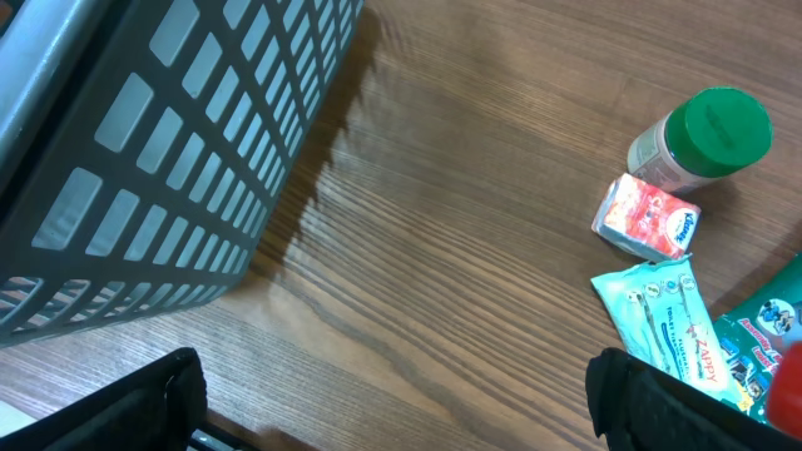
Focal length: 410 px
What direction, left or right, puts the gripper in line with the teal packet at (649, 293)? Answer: right
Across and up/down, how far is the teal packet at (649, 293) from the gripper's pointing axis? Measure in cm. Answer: right: 20.2 / down: 12.2
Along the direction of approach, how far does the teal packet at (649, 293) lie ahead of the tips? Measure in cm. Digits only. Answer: 20.1
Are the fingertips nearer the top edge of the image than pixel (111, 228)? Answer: no
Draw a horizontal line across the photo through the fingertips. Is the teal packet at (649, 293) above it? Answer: yes
